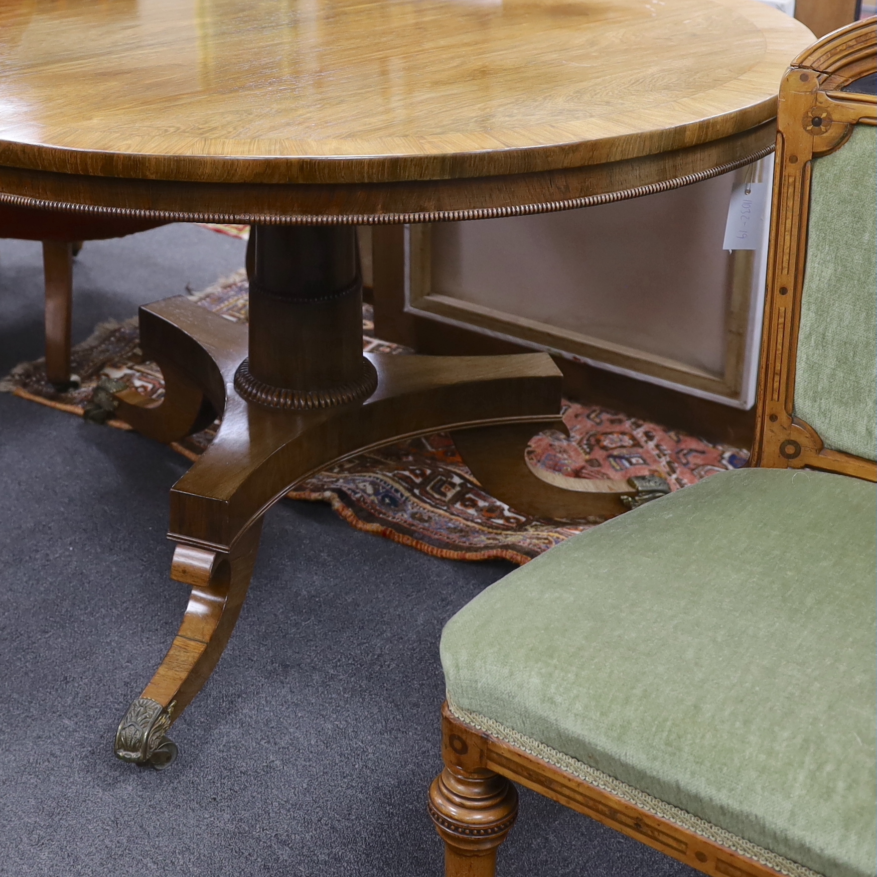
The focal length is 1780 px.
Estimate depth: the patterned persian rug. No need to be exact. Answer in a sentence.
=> It's 2.9 meters away.
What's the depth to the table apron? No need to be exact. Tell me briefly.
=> Approximately 1.9 meters.
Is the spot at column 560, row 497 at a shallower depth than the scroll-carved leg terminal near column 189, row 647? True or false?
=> false
